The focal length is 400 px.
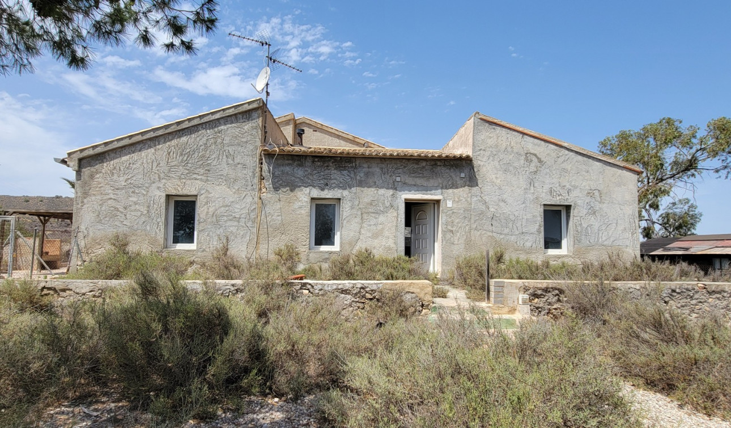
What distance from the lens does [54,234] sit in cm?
2088

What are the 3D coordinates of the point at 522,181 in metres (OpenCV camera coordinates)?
(3.90, -0.82, 9.86)

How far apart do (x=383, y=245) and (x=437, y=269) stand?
1515 mm

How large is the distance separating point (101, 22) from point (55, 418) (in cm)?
410

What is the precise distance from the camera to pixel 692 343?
428 centimetres

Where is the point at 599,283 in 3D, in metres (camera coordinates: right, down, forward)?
(3.69, 1.10, 6.26)

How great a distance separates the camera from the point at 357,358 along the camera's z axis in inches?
147

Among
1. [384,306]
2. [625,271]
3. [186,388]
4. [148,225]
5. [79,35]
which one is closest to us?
[186,388]

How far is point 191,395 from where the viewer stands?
3.33m

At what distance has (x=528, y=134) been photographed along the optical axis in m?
9.92

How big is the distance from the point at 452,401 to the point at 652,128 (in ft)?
56.7

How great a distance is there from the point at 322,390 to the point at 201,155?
23.0 feet

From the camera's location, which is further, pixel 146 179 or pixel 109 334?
pixel 146 179

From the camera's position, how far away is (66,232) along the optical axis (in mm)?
20172

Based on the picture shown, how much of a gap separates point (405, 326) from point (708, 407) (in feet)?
9.38

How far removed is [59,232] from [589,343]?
23855mm

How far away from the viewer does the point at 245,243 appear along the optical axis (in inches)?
360

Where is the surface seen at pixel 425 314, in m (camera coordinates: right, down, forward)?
(0.90, 1.51, 5.94)

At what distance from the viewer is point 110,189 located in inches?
353

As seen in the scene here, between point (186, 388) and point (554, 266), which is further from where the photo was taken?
point (554, 266)

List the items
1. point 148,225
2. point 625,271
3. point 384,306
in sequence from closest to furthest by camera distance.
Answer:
point 384,306 → point 625,271 → point 148,225

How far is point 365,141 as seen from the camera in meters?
14.2

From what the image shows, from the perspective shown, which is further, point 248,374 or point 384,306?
point 384,306
